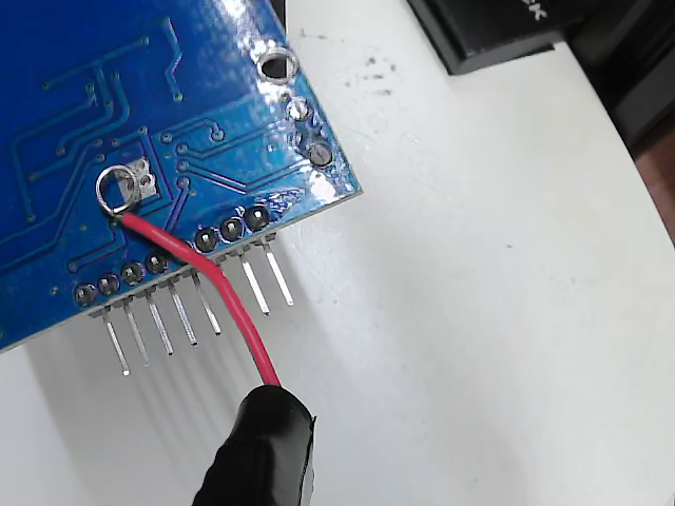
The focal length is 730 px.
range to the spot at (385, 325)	21.3 cm
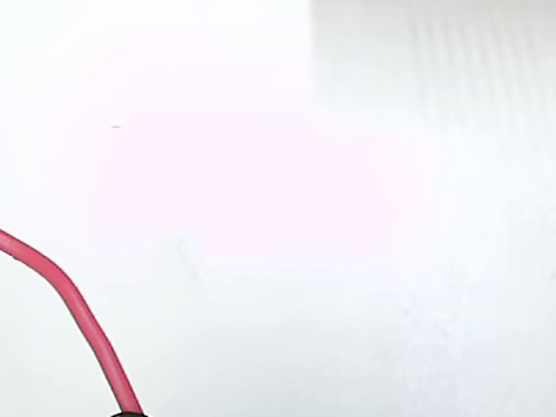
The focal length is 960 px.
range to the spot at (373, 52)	28.6 cm
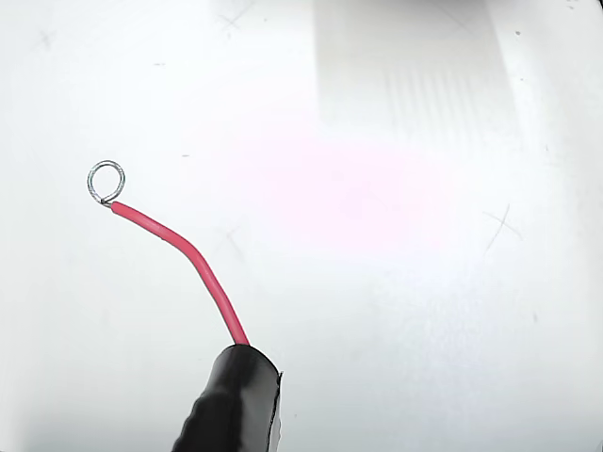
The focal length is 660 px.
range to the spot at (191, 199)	26.3 cm
